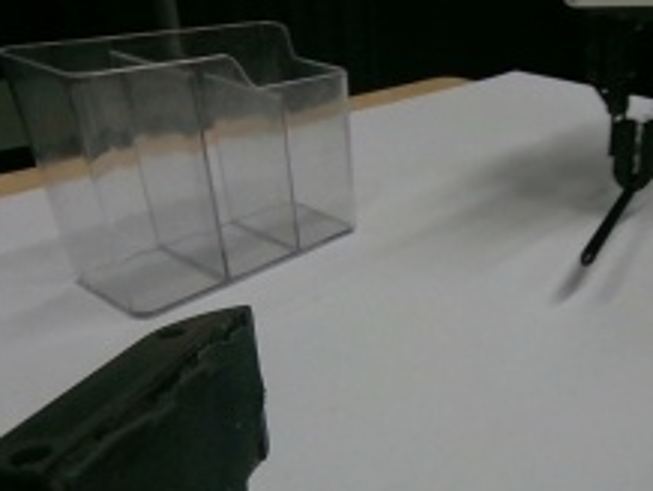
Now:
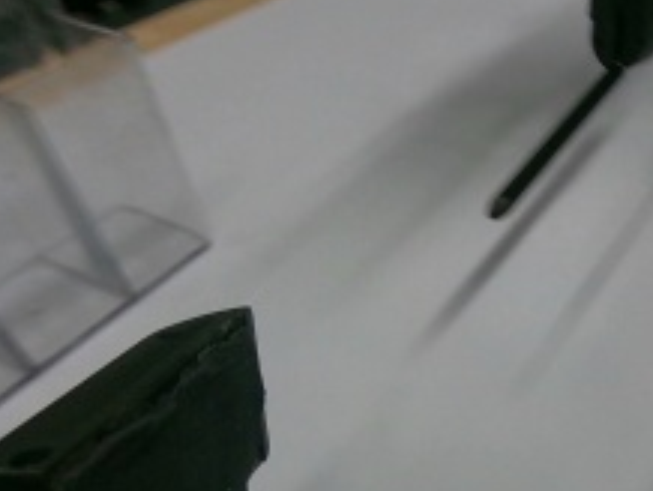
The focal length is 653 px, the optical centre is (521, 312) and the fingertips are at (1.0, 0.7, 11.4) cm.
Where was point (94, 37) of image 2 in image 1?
[318, 72]
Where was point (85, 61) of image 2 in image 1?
[313, 94]
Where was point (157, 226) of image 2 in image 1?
[314, 215]
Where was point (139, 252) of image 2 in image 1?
[308, 223]
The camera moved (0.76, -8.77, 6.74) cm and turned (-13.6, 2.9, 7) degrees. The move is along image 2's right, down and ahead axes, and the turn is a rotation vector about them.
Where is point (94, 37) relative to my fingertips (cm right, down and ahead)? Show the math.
Same point in image 1: (318, 72)
Lens distortion: small
Without the rotation = (318, 72) rotated by (13.6, -2.9, -7) degrees = (211, -97)
Shift in y = -97 − 37 = -134 px
Pixels from centre = -97 − 312 = -409 px
Depth = (focal length × move down − pixels from centre × move ahead) / shift = (653 × (-8.77) − (-409) × 6.74) / (-134) = (-5726.81 − (-2756.66)) / (-134) = -2970.15 / (-134) = 22.2 cm
Right of the camera ≈ -14.7 cm
Down from the camera ≈ -9.5 cm
From the fingertips = (right, down, depth) − fingertips = (-14.7, -9.5, 22.2) − (1.0, 0.7, 11.4) = (-15.7, -10.2, 10.8) cm
Would the fingertips close on that exact spot? no
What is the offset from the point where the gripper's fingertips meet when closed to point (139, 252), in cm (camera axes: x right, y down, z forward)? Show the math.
Same point in image 1: (308, 223)
Lens distortion: small
Without the rotation = (308, 223) rotated by (13.6, -2.9, -7) degrees = (237, 85)
Shift in y = 85 − 252 = -167 px
Pixels from centre = 85 − 312 = -227 px
Depth = (focal length × move down − pixels from centre × move ahead) / shift = (653 × (-8.77) − (-227) × 6.74) / (-167) = (-5726.81 − (-1529.98)) / (-167) = -4196.83 / (-167) = 25.1 cm
Right of the camera = (x − centre x) × depth / focal length = (139 − 521) × 25.1 / 653 = -14.7 cm
Down from the camera = (y − centre y) × depth / focal length = (252 − 312) × 25.1 / 653 = -2.3 cm
From the fingertips = (right, down, depth) − fingertips = (-14.7, -2.3, 25.1) − (1.0, 0.7, 11.4) = (-15.7, -3.0, 13.7) cm
Would the fingertips close on that exact spot? no
